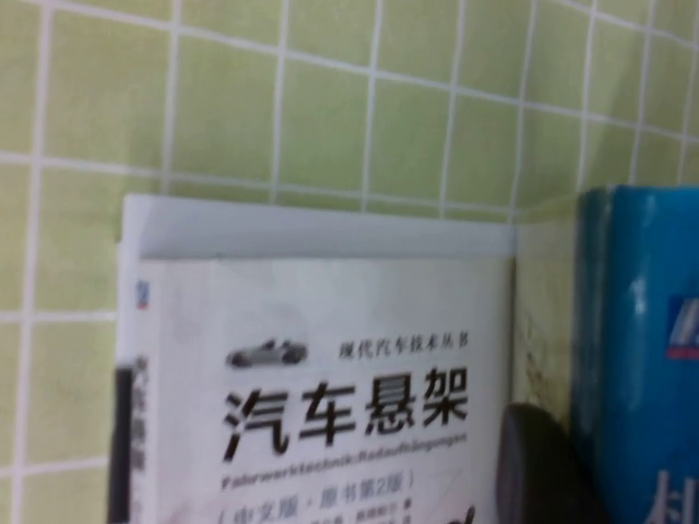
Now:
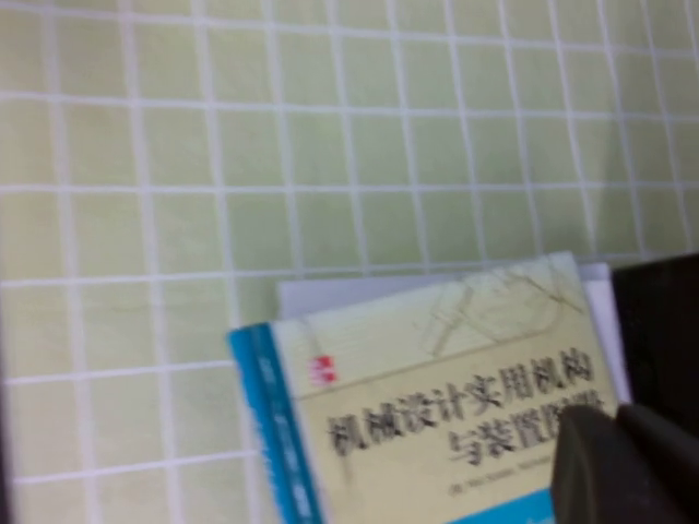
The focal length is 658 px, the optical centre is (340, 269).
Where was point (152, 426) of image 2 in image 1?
out of view
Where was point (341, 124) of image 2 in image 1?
out of view
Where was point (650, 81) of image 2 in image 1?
out of view
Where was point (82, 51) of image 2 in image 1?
out of view
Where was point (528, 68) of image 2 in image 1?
out of view
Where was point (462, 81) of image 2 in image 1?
out of view
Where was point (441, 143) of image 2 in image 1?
[423, 9]
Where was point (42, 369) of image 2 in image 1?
out of view
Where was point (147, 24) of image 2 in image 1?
out of view
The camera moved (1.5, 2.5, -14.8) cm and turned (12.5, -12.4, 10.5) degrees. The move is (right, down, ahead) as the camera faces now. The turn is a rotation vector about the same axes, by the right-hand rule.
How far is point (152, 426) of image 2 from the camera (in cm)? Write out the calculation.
Same point in image 1: out of view, so can't triangulate
Depth by eye ≈ 35.9 cm
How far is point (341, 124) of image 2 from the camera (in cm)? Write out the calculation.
Same point in image 1: out of view, so can't triangulate
Depth by eye ≈ 41.9 cm
